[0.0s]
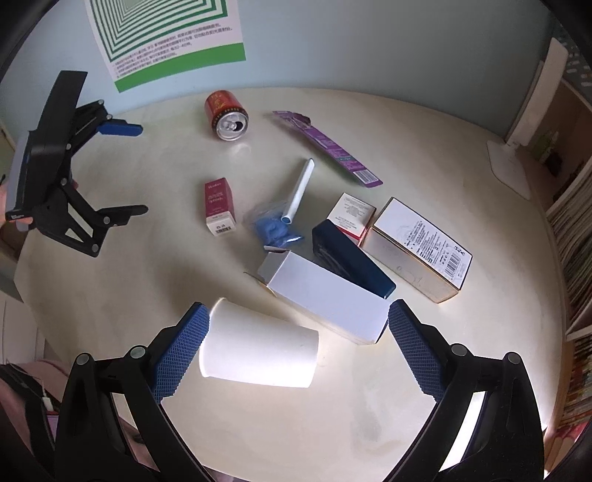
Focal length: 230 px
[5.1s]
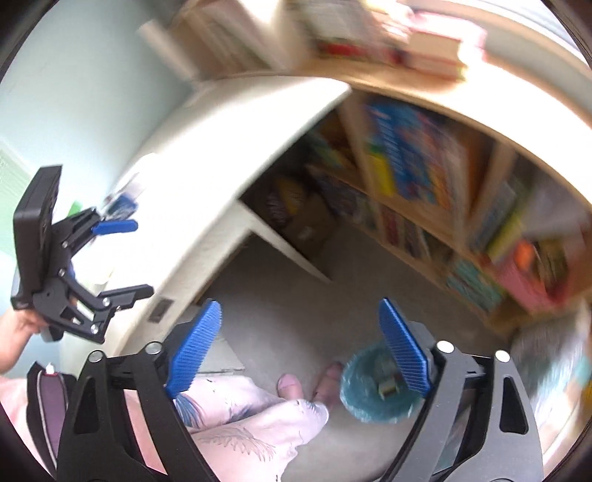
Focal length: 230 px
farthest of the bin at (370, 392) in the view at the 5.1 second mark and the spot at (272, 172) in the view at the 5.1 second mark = spot at (272, 172) in the view at the 5.1 second mark
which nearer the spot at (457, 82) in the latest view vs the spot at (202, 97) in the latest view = spot at (457, 82) in the latest view
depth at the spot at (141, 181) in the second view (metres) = 0.38
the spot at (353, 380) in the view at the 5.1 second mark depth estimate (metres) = 0.58
